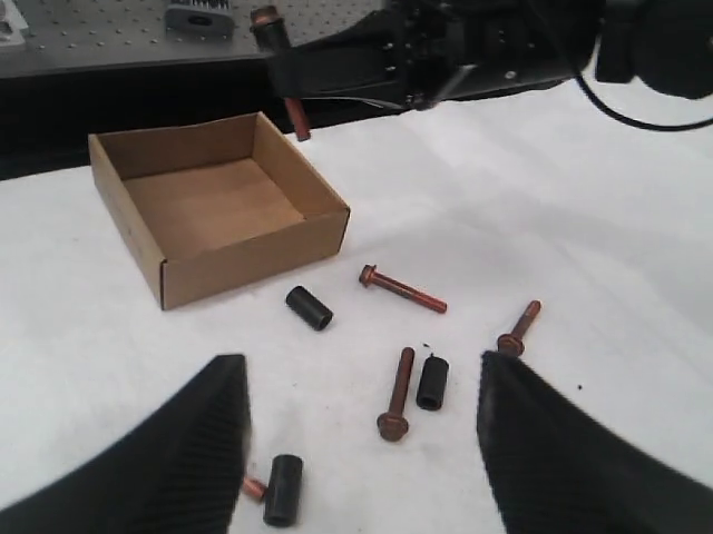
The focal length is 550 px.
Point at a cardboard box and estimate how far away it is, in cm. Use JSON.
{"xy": [218, 206], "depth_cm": 47.1}
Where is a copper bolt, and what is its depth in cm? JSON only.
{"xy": [370, 277], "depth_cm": 43.4}
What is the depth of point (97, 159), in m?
0.422
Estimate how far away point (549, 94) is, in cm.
80.2
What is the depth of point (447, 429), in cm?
36.2
